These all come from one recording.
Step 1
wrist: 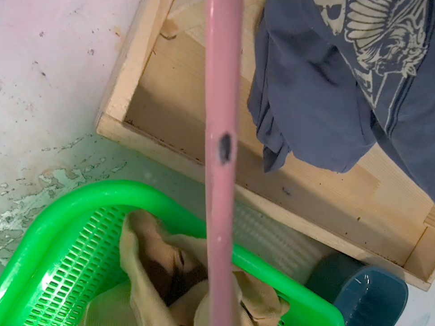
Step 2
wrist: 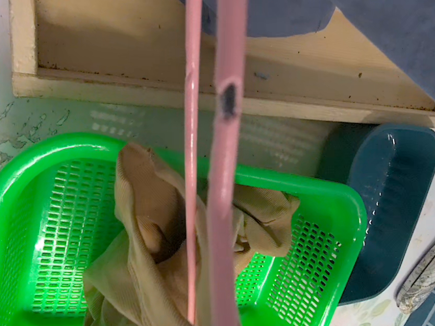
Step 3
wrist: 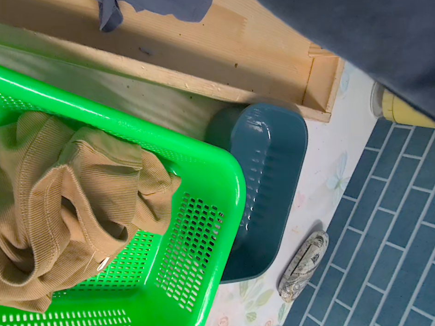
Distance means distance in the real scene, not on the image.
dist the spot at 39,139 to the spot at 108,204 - 8.4 cm.
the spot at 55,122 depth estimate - 24.4 cm.
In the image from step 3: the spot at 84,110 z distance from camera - 24.2 cm.
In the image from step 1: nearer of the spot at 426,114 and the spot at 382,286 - The spot at 426,114.
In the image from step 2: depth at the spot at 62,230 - 35.0 cm.
